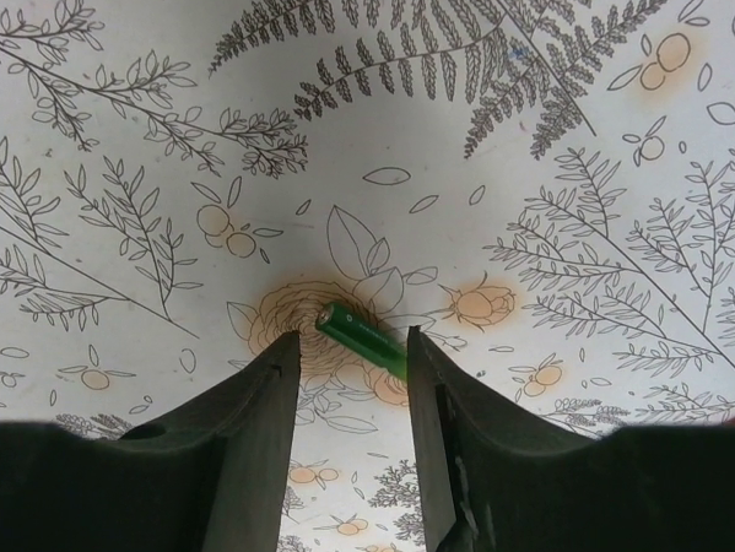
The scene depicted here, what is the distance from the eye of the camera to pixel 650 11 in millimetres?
113

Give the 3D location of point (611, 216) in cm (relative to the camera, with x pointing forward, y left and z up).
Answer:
(14.3, -7.2, 1.8)

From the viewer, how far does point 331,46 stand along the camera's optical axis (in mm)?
111

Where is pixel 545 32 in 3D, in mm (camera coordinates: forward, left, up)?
(114, -42, 57)

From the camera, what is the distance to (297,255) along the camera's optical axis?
141 millimetres

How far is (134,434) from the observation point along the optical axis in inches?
2.81

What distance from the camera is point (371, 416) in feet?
0.599

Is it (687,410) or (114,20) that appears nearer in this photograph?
(114,20)

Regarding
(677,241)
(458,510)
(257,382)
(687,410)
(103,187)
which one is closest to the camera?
(458,510)

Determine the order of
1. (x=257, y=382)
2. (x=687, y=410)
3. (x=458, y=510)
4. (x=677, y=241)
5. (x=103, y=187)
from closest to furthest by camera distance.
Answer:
(x=458, y=510)
(x=257, y=382)
(x=103, y=187)
(x=677, y=241)
(x=687, y=410)

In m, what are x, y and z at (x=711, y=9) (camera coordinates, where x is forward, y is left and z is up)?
(0.114, -0.080, 0.063)

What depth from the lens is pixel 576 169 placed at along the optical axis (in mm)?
134

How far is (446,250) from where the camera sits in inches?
5.70

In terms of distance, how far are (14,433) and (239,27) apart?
3.96 inches

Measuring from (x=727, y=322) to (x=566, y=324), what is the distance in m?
0.059

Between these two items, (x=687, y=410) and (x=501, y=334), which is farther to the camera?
(x=687, y=410)

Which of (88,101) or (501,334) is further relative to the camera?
(501,334)

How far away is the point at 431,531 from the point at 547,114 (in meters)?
0.103

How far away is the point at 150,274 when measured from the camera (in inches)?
5.54

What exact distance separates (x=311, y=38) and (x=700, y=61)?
0.315 ft

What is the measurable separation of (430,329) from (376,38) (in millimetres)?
90

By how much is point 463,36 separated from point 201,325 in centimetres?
11.1

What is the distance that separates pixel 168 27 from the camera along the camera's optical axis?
0.106m
